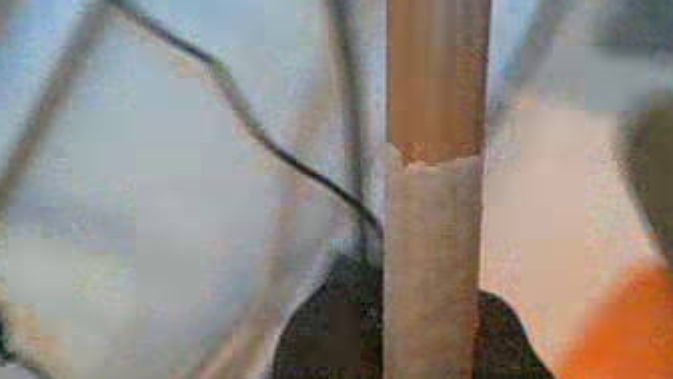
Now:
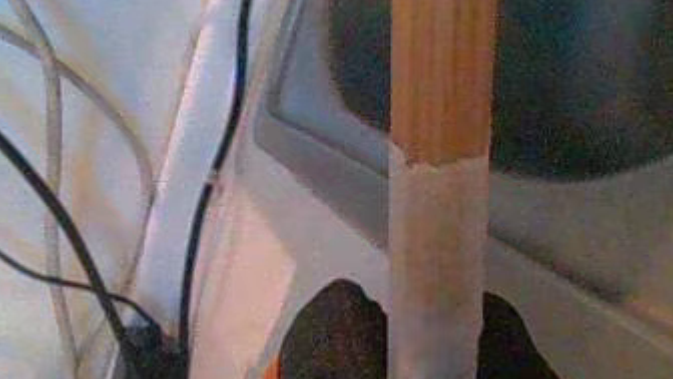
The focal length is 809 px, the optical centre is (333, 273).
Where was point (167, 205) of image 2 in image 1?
hidden
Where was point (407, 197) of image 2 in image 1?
moved
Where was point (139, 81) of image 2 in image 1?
out of view
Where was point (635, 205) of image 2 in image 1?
out of view
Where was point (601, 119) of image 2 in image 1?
out of view
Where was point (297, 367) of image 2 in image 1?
on the gripper
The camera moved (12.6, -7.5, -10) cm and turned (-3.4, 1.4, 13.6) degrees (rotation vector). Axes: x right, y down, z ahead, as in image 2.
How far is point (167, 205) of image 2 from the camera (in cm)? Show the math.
In image 1: hidden, so can't triangulate
Depth ≈ 52.6 cm
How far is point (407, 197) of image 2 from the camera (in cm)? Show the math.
In image 1: it moved, so can't triangulate
Depth ≈ 6.7 cm
